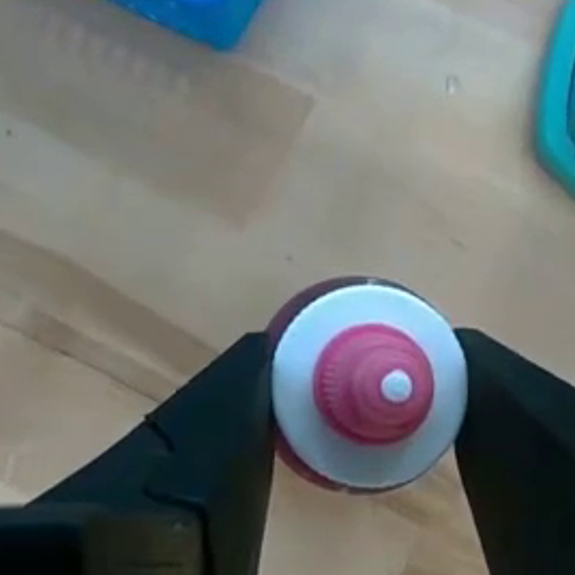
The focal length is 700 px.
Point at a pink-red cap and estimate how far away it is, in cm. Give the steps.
Location: (367, 393)
Edge pixels: (373, 322), (373, 445)
Span in pixels = 445 - 322 = 123 px
Actual span ≈ 1.6 cm
Depth = focal length · actual span / span in pixels = 700 · 1.6 / 123 = 9.1 cm
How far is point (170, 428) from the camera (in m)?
0.074
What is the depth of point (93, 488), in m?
0.062
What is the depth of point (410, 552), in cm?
17.8
